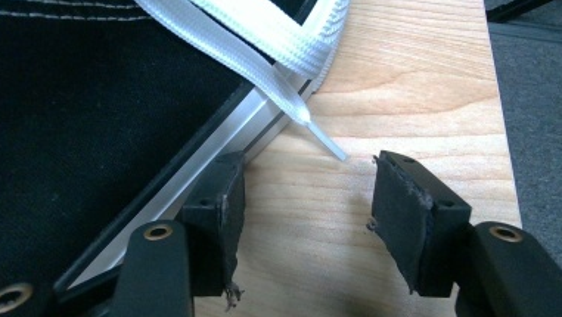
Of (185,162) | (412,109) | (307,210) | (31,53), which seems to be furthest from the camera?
(412,109)

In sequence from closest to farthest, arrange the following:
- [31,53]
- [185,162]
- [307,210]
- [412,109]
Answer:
[31,53] → [185,162] → [307,210] → [412,109]

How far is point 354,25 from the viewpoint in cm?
16.1

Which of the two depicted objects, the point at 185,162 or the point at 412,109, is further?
the point at 412,109

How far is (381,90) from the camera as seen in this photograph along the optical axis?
5.47 inches

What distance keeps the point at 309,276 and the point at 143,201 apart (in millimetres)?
54

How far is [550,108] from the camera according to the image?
945mm

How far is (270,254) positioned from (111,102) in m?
0.06

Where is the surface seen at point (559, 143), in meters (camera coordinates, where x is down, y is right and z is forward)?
(-0.040, 0.765, 0.881)

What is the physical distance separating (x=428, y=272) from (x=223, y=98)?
0.229 ft

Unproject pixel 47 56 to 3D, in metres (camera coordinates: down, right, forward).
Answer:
(-0.020, -0.047, 0.064)

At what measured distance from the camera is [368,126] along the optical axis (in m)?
0.13

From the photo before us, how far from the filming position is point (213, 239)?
66 millimetres

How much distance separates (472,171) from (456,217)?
62mm

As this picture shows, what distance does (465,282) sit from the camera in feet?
0.22

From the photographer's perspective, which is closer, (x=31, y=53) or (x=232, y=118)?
(x=31, y=53)

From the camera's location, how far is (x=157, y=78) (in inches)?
3.24

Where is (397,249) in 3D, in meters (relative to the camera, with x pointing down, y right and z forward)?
(0.023, 0.030, 0.081)

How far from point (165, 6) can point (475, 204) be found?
115mm

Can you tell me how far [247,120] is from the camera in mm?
101

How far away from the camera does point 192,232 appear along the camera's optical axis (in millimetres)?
66

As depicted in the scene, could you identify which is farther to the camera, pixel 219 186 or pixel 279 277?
pixel 279 277

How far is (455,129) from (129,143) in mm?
118
